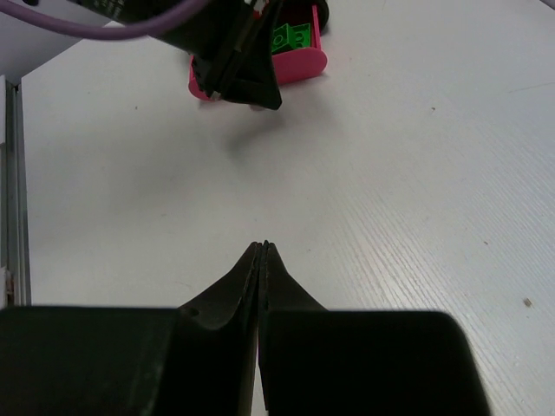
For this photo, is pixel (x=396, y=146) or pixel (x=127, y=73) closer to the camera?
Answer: Pixel (x=396, y=146)
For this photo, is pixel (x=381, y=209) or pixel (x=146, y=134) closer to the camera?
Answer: Pixel (x=381, y=209)
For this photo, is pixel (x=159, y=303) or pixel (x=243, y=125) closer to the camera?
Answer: Pixel (x=159, y=303)
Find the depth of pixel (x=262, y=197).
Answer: 38.2 centimetres
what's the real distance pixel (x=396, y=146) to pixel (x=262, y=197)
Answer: 15.4 centimetres
